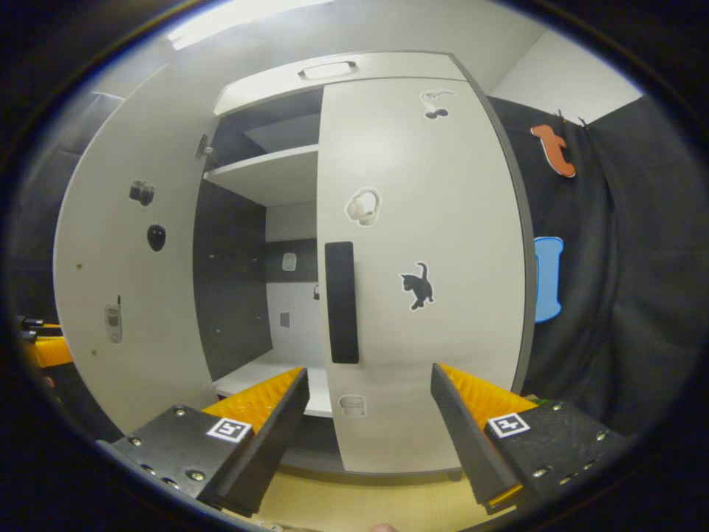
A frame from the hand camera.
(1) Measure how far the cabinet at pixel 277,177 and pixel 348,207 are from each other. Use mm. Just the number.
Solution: 247
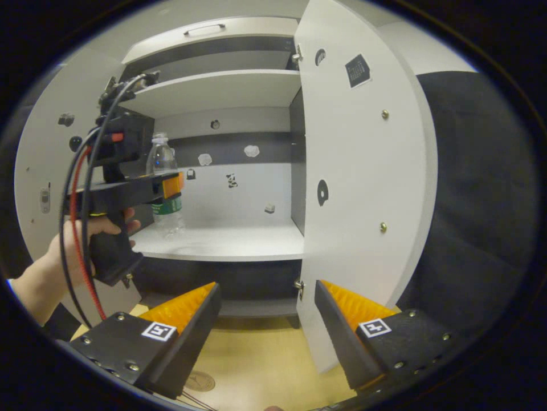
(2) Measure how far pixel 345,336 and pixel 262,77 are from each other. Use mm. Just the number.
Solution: 500
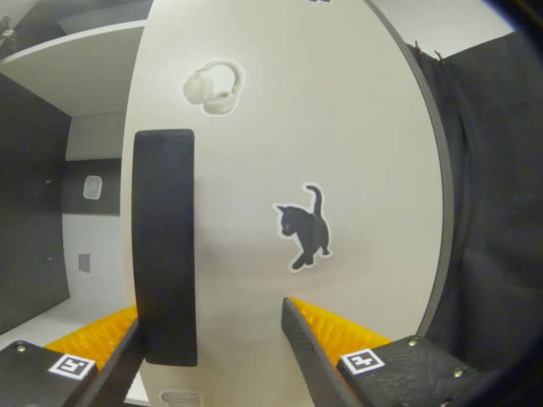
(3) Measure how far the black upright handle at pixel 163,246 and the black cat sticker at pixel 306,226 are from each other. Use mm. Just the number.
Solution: 85
